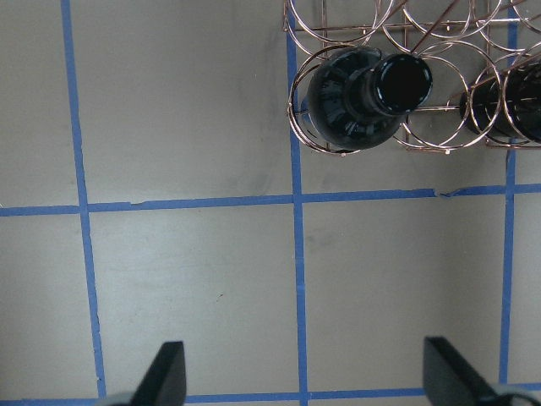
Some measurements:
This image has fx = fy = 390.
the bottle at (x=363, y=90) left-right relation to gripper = Right
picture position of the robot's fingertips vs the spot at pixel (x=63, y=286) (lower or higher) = Lower
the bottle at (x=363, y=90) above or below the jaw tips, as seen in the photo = Above
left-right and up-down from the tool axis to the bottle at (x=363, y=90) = 1 in to the right; 4 in up
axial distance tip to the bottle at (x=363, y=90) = 2 in
